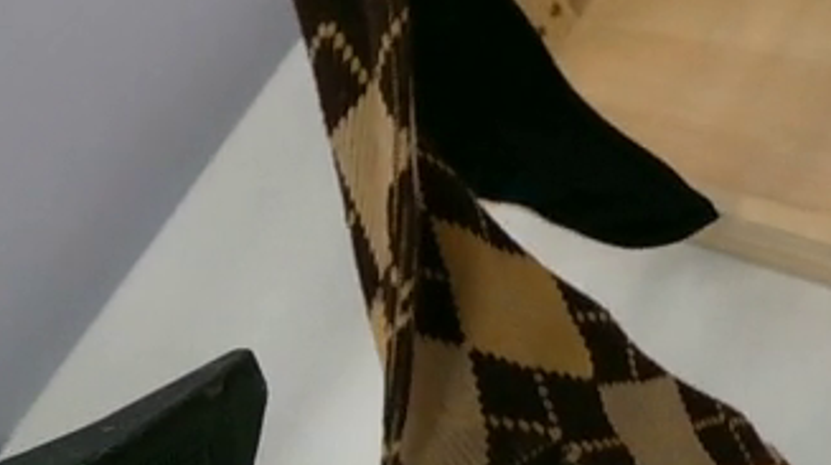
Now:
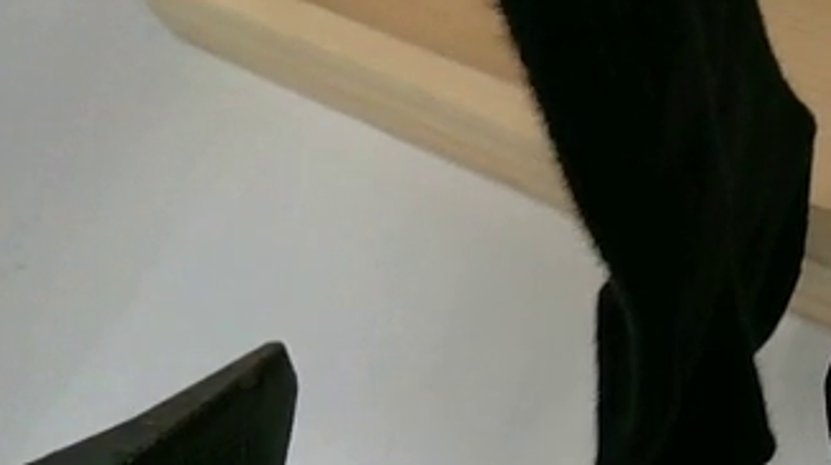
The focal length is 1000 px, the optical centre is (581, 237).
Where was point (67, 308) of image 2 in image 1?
hidden
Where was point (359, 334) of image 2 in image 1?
hidden
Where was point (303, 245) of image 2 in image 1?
hidden
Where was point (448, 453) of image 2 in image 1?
hidden
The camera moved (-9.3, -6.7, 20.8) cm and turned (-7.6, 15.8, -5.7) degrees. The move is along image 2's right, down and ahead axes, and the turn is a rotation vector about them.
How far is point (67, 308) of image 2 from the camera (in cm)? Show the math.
Match in image 1: hidden, so can't triangulate
Depth by eye ≈ 37.8 cm
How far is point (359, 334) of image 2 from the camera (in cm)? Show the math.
Match in image 1: hidden, so can't triangulate
Depth by eye ≈ 35.4 cm
